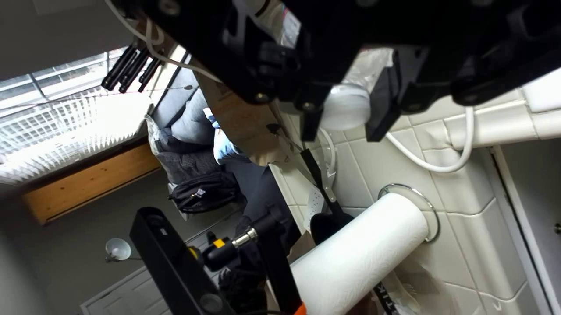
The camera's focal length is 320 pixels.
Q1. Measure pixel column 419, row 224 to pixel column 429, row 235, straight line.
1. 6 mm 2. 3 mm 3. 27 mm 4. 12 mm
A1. 3

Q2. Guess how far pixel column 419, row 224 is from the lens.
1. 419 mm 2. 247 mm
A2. 1

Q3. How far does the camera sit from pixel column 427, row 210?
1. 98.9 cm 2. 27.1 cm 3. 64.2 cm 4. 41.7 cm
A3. 4

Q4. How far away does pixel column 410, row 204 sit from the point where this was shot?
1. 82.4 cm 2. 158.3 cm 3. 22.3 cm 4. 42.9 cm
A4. 4

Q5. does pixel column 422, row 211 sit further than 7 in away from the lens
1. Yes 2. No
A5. 1

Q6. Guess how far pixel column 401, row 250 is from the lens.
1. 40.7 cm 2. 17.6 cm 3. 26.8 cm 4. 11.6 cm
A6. 1

